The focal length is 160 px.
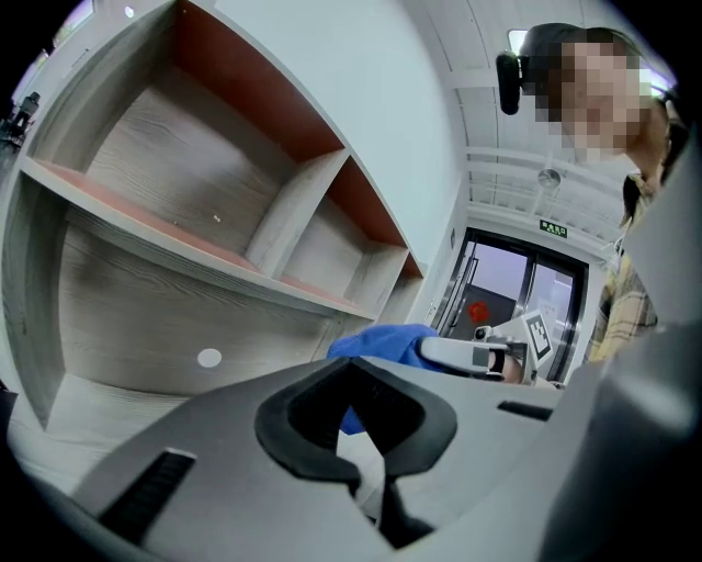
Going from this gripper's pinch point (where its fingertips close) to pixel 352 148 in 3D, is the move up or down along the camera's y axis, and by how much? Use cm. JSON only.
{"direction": "up", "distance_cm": 24.4}

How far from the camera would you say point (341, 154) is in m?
0.193

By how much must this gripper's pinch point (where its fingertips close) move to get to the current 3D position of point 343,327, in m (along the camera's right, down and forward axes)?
(-0.023, 0.080, 0.353)

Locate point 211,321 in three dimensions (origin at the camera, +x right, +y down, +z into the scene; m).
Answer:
(-0.255, 0.074, 0.250)

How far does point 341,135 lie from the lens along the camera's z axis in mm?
182

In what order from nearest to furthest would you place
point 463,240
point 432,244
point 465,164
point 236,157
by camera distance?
point 236,157 < point 432,244 < point 465,164 < point 463,240

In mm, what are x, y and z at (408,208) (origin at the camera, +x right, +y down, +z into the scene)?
(250, -308, 642)

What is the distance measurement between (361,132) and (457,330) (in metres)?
3.215

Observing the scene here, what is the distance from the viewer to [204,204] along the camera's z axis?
193mm

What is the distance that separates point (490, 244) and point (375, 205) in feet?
8.547

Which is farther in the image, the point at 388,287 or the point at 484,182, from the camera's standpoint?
the point at 484,182

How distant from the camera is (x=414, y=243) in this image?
78.0 centimetres

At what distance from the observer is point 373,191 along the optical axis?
26.9 cm

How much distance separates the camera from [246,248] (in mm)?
264

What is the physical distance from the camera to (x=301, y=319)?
0.411 metres

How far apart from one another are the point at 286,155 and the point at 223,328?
352 mm

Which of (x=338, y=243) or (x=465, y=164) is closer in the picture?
(x=338, y=243)

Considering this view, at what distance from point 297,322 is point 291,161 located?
360mm

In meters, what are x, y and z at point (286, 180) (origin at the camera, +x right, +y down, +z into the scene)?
(-0.116, -0.187, 0.270)

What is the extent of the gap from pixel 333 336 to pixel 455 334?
2951 mm

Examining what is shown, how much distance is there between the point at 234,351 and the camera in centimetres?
30.0

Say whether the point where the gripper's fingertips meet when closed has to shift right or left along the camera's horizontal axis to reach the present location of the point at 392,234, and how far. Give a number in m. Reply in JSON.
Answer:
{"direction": "right", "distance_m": 0.100}

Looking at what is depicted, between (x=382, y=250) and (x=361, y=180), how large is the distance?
248 millimetres

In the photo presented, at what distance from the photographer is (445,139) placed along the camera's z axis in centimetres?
75.3

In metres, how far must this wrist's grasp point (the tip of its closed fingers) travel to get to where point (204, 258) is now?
0.160

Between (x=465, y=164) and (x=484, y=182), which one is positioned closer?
(x=465, y=164)

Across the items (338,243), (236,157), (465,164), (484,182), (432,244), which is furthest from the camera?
(484,182)
